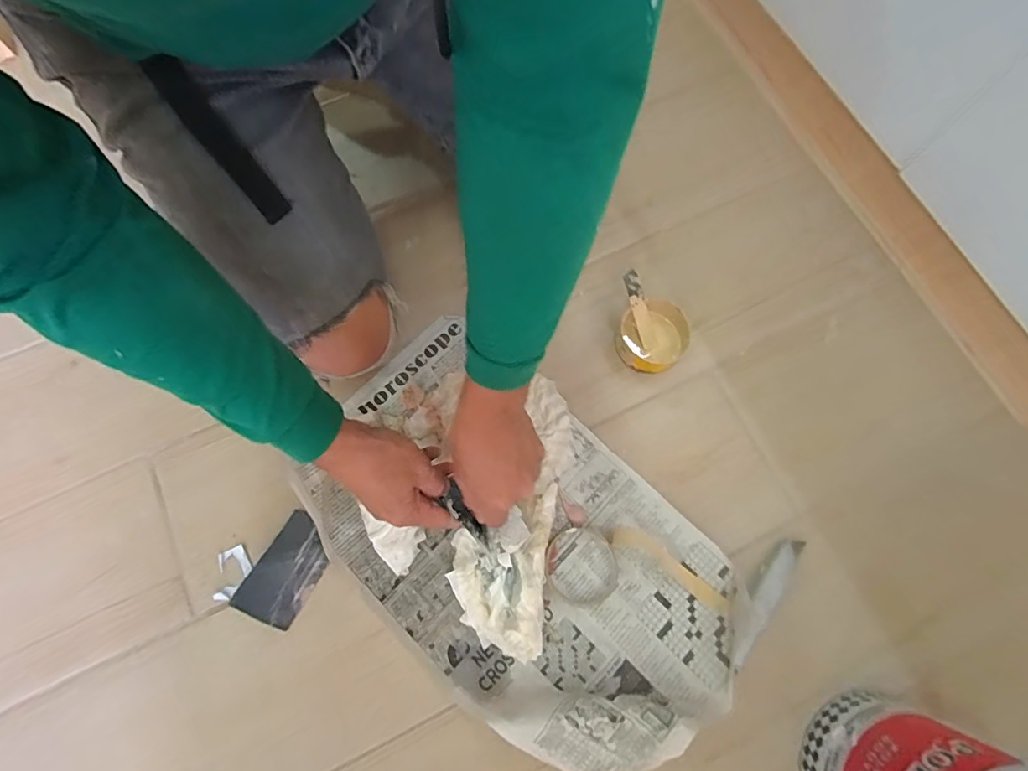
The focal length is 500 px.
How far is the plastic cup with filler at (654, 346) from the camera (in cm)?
63.5
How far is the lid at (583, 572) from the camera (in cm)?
56.6
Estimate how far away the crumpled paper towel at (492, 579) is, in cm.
54.3
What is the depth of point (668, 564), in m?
0.56
